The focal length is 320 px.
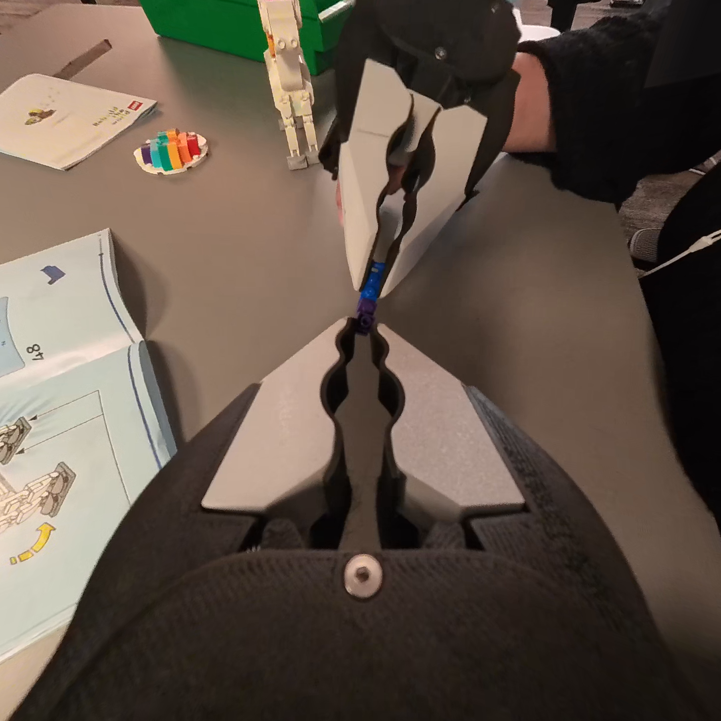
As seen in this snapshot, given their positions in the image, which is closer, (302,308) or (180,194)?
(302,308)

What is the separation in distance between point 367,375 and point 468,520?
131 millimetres

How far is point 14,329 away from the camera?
19.0 cm

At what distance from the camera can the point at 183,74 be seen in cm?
38.3

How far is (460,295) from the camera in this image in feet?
0.71

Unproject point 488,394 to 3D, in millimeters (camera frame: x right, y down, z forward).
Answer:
(73, 19, 182)

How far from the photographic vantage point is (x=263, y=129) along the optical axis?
0.32 meters

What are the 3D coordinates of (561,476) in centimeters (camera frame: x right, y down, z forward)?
(4.4, 2.5, 6.9)

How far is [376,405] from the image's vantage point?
18.1cm

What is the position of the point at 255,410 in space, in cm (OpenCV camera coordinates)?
(-2.8, 1.3, 8.7)

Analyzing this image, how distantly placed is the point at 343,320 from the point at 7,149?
41.1 centimetres

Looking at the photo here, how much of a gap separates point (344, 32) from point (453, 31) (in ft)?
0.17

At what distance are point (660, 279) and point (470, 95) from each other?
172 millimetres

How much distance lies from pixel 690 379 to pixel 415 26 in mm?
223

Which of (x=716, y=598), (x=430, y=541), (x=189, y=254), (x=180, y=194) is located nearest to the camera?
(x=430, y=541)

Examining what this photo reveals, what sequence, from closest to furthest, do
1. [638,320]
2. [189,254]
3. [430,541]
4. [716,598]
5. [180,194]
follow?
[430,541], [716,598], [638,320], [189,254], [180,194]

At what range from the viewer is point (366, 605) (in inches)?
1.87

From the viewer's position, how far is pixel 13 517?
0.15m

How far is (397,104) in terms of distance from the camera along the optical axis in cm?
14.8

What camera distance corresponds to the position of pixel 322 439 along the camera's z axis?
0.258 feet

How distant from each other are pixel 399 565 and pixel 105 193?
0.36 m

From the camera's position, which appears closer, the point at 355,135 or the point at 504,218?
the point at 355,135

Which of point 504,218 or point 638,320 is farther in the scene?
point 504,218
